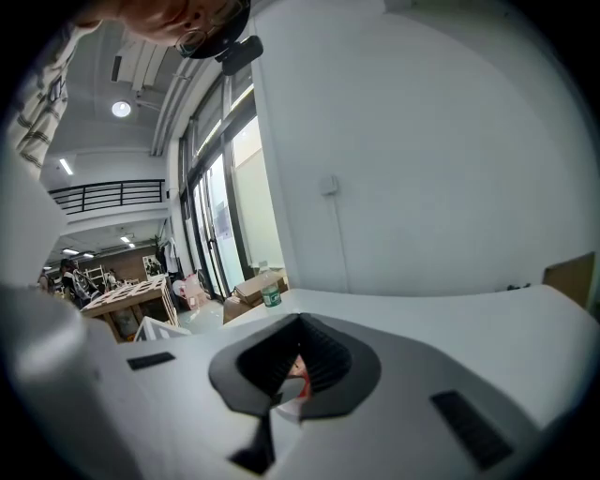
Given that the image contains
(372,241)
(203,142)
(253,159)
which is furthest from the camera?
(203,142)

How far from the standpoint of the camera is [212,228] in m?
2.016

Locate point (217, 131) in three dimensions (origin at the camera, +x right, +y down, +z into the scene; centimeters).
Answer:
(-115.2, -149.2, 148.2)

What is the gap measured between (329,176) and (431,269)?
60.0cm

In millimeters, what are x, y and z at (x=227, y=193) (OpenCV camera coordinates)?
(-904, -577, 1570)

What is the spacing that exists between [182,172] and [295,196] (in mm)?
3826

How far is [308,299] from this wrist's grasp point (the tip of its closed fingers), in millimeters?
563

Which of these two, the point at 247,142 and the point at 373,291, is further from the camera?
the point at 247,142

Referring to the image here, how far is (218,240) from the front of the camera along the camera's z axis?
1976 mm

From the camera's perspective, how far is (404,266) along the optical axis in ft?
1.665

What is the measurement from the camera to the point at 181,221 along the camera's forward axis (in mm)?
2906

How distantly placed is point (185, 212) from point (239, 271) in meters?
2.595

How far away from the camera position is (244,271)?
1684 millimetres

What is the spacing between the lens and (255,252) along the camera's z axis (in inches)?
61.91

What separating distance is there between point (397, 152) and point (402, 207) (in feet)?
0.748

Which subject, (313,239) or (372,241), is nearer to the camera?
(372,241)

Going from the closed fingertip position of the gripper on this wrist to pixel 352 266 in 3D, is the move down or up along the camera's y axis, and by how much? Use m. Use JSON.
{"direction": "down", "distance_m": 0.070}

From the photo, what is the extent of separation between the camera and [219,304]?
7.997 feet

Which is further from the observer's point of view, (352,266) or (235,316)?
(235,316)

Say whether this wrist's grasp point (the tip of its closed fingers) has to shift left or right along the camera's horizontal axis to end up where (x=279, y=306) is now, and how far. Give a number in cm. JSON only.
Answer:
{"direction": "left", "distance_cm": 7.1}

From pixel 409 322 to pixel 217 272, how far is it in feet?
8.573

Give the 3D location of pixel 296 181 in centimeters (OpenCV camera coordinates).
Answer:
(-2.5, -32.3, 73.6)

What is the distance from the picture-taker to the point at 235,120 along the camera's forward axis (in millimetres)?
1297

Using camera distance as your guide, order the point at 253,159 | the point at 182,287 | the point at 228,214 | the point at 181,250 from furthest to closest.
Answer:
the point at 181,250 → the point at 182,287 → the point at 228,214 → the point at 253,159

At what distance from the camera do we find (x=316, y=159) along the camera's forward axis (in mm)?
652

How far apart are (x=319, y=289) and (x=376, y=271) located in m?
0.326

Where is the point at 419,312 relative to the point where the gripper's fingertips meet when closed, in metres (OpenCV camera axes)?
(0.368, 0.167, 0.224)
